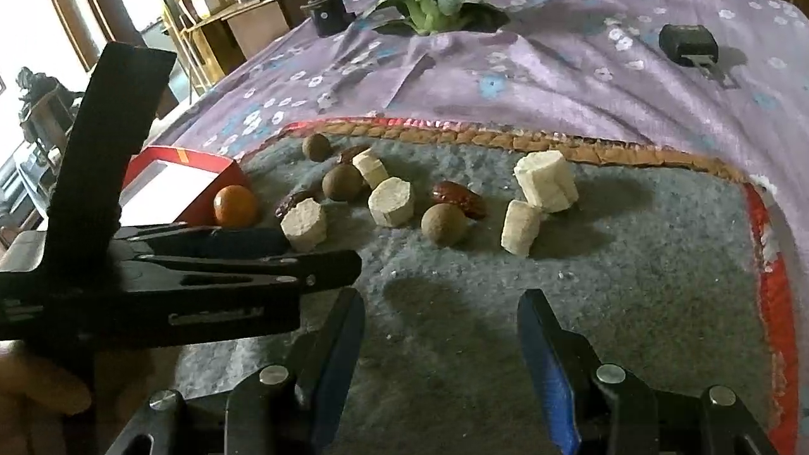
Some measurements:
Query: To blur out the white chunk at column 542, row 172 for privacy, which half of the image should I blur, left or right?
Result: right
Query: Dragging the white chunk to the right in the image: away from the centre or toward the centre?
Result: away from the centre
